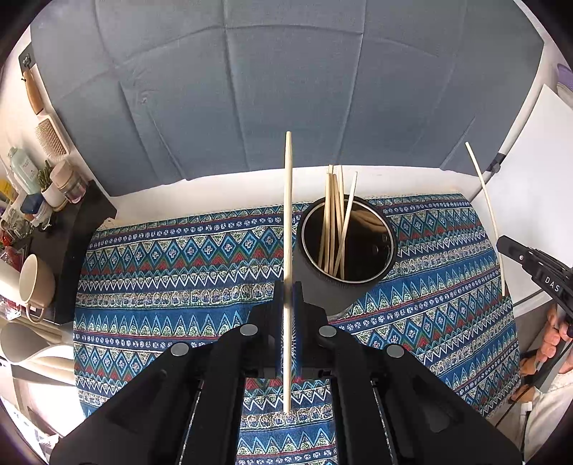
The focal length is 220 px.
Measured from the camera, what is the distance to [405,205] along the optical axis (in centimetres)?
44.0

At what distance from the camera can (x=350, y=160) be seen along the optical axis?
0.471 meters

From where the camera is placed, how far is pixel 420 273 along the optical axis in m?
0.366

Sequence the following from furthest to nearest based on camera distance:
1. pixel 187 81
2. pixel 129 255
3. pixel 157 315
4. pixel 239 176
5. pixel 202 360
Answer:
pixel 239 176
pixel 129 255
pixel 157 315
pixel 187 81
pixel 202 360

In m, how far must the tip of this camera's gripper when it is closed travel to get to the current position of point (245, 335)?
0.056

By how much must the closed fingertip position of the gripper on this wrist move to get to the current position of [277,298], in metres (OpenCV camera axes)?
(-0.004, -0.003, -0.028)

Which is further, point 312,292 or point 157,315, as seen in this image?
point 157,315

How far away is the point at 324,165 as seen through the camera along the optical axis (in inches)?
18.97

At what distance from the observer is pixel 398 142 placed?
42.9 cm

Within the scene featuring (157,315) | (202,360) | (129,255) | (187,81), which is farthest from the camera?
(129,255)

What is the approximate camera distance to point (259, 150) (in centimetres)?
42.1

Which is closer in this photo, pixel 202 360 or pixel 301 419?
pixel 202 360

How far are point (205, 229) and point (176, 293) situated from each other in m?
0.130

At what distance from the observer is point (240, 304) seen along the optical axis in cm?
32.4

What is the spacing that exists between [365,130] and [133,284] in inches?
21.43

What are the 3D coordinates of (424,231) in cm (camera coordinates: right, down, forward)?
(30.6, -0.4, 41.5)

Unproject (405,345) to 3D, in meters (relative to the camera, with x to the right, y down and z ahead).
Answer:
(0.203, 0.189, 0.296)

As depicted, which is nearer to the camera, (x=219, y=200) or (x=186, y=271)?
(x=186, y=271)

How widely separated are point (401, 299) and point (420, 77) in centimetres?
41.8

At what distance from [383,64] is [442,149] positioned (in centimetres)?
31.2

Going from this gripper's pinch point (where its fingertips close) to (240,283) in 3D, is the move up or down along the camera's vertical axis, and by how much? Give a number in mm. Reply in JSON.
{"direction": "down", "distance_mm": 46}

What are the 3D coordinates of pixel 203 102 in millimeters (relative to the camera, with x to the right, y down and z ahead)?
(-138, -220, 307)

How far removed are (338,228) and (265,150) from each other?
0.261 m

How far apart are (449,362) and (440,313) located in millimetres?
103

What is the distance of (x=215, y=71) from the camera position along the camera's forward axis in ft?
0.856

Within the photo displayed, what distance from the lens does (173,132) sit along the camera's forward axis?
0.345 metres

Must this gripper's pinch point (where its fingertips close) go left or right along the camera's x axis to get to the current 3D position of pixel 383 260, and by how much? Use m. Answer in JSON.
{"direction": "right", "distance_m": 0.103}
